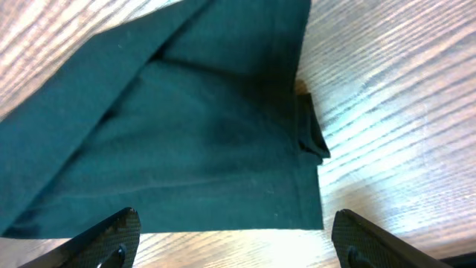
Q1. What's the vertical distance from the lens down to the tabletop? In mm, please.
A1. 164

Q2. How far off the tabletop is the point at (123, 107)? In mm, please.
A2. 0

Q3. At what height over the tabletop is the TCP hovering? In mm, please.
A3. 99

